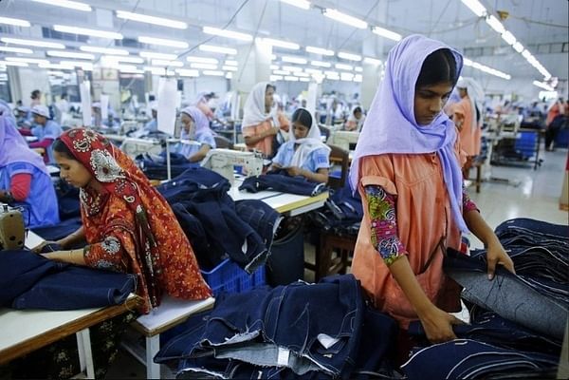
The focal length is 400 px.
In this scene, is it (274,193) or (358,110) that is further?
(358,110)

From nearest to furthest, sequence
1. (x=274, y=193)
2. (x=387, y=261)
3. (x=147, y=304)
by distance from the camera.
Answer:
(x=387, y=261) < (x=147, y=304) < (x=274, y=193)

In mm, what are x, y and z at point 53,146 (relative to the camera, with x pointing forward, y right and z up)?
(1639, -937, 175)

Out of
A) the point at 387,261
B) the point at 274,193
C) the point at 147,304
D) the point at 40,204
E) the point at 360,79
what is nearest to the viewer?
the point at 387,261

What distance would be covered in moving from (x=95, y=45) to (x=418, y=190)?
35.6 ft

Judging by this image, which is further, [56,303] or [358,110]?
[358,110]

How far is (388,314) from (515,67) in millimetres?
18237

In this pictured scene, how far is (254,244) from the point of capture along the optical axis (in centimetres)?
211

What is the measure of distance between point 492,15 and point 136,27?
23.0 feet

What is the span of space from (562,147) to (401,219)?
13.5 metres

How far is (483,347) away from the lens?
2.82 ft

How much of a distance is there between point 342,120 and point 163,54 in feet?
16.4

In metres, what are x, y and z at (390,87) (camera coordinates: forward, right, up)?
(1.10, 0.29, 0.28)

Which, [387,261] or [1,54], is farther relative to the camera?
[1,54]

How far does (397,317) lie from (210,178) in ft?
5.23

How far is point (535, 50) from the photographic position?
1279 centimetres

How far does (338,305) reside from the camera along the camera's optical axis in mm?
1169

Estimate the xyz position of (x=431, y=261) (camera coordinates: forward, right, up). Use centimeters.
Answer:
(121, 44, -21)

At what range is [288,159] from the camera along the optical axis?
11.3 ft

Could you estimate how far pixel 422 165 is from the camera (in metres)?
1.16

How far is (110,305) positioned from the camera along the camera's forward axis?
130cm

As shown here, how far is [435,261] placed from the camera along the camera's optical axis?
121cm

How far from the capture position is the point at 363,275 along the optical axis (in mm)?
1301
